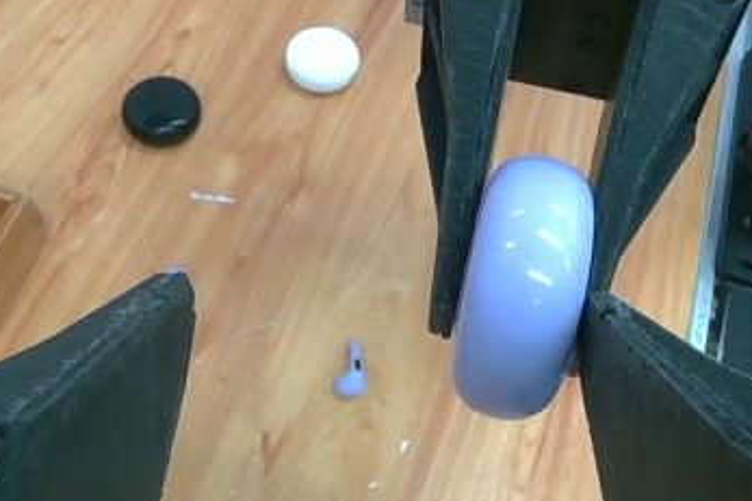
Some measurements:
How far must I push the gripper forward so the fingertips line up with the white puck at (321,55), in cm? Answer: Around 34.8 centimetres.
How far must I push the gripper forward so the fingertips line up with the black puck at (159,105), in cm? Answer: Around 29.4 centimetres.
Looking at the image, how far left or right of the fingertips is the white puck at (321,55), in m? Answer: 0.047 metres left.
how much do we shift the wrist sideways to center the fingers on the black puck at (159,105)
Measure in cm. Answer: 14.4 centimetres left.
